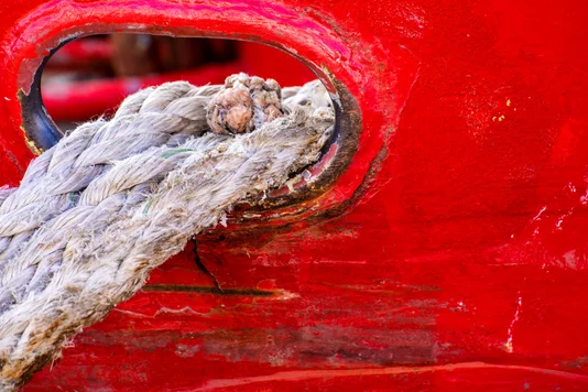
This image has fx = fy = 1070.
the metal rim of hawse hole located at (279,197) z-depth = 1.22 m
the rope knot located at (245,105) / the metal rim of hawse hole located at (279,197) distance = 0.11 m
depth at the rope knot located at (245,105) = 1.21 m
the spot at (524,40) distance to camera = 1.16 m
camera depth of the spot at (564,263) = 1.26 m
